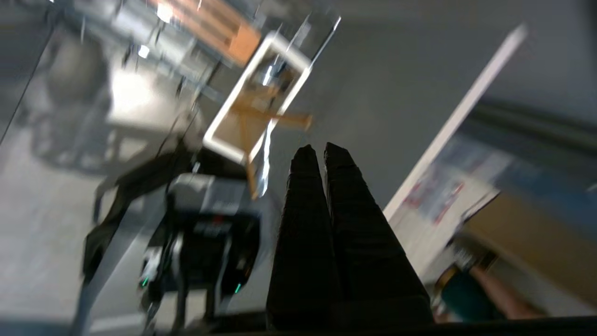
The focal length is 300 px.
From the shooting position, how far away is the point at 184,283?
0.87 m

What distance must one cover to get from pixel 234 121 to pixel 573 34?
0.40 m

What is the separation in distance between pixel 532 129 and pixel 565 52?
26.7 cm

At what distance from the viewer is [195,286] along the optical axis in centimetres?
88.1

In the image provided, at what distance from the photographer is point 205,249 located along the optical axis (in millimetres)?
912

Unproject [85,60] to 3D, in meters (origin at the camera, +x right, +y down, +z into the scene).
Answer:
(-0.507, -0.265, 0.721)

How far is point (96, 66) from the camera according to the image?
0.73 metres

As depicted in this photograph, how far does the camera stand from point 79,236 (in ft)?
3.10

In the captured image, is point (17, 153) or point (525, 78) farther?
point (17, 153)

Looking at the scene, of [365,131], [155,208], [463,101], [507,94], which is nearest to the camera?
[463,101]

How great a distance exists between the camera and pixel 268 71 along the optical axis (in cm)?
41.0

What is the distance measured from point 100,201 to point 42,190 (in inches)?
5.58

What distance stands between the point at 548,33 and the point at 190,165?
736 mm

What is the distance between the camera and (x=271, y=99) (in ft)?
1.38

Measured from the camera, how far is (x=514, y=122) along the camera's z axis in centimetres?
58.8

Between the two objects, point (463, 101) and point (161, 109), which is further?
point (161, 109)

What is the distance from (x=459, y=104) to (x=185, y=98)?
75.9 centimetres

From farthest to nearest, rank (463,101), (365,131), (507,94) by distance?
(507,94)
(365,131)
(463,101)

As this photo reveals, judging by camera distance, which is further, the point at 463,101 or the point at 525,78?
the point at 525,78

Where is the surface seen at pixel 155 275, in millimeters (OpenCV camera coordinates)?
(-413, 301, 879)

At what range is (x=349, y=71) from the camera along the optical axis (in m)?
0.44

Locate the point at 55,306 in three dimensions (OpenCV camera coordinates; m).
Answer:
(-0.807, 0.450, 1.008)
